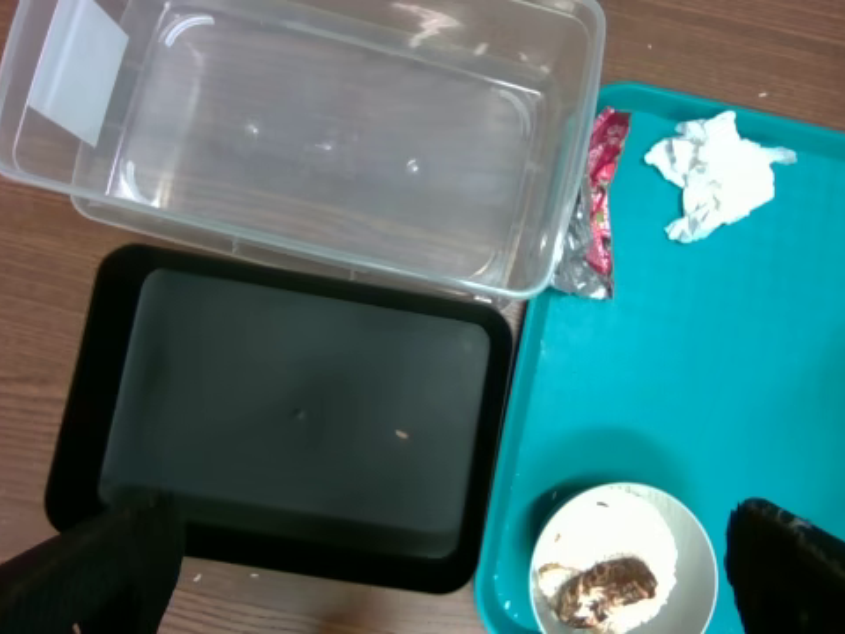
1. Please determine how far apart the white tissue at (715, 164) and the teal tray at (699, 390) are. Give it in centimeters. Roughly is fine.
About 16 centimeters
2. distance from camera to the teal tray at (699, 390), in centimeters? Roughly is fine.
About 42 centimeters
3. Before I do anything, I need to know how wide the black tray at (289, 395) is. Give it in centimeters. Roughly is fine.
About 28 centimeters
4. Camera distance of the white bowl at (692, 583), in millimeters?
About 378 millimeters
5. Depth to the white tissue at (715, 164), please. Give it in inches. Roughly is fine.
About 16 inches
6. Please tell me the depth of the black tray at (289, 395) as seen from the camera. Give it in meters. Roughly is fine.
About 0.40 meters
